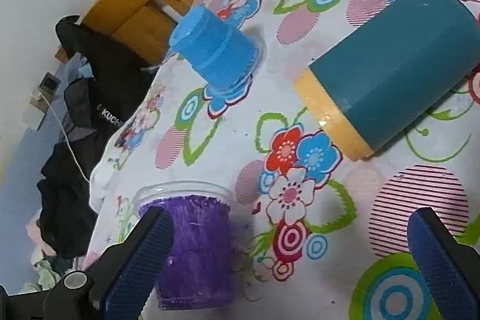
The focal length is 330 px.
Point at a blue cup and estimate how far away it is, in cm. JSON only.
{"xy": [218, 52], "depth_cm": 31.3}
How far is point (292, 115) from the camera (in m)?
0.273
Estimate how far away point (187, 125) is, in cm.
37.2
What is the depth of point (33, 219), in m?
1.009
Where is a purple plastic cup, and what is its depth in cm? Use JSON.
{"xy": [197, 272], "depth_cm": 17.4}
